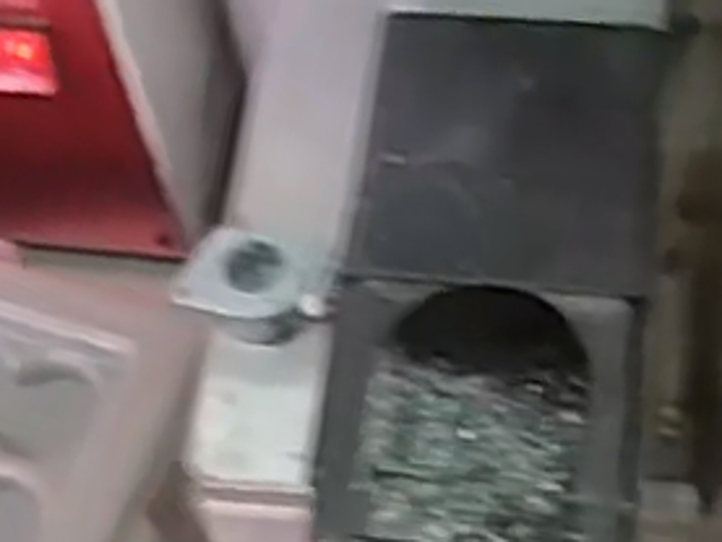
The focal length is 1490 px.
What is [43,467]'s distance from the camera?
406 mm

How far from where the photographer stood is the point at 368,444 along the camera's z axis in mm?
276

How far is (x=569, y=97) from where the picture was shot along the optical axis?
0.275 meters

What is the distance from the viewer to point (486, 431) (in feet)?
1.002

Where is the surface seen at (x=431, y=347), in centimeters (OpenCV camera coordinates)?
(1.5, 1.6, 31.9)

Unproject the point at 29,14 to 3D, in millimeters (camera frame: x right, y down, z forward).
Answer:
(-88, -68, 411)

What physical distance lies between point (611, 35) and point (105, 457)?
187mm

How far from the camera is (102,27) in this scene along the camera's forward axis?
41.1cm

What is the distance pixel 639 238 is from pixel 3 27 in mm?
219

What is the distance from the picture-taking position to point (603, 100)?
274 mm

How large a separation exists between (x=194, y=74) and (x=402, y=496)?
183 mm

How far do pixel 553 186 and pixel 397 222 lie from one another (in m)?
0.029

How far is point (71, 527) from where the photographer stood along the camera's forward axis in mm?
391

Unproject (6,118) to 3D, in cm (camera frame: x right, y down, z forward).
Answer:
(-10.2, -4.4, 44.6)

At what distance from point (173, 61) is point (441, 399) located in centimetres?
16.3

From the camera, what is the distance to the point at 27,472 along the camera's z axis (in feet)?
1.335

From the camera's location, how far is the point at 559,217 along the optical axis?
26.3 cm

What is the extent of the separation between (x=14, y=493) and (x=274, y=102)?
131 mm
